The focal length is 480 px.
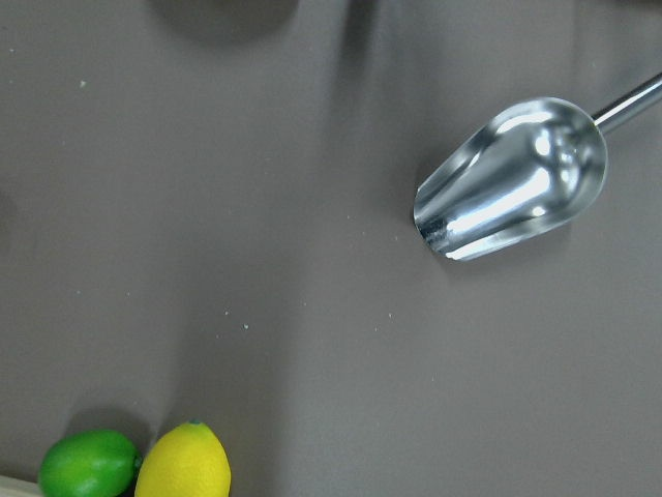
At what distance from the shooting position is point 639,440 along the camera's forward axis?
38.5 cm

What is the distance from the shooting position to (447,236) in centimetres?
38.5

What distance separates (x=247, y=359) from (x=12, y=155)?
0.26 m

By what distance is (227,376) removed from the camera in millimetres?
387

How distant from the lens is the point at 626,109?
0.36 metres

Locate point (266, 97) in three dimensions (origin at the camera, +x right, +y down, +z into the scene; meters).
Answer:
(-0.056, -0.126, 0.405)

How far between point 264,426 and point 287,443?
2.3cm

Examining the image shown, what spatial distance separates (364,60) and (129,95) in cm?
20.1

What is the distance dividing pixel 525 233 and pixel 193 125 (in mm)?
284

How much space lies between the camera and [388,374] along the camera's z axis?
38.8 cm

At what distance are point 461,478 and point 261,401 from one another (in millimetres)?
172

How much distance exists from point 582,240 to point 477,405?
16.1cm

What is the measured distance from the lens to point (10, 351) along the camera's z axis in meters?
0.39

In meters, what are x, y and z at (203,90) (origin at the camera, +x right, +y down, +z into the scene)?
(-0.109, -0.132, 0.405)

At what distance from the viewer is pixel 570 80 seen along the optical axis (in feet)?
1.34

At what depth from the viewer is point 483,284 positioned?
1.292ft

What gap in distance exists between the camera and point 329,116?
0.40 meters

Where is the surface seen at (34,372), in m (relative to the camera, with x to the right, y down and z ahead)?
(-0.242, 0.102, 0.387)
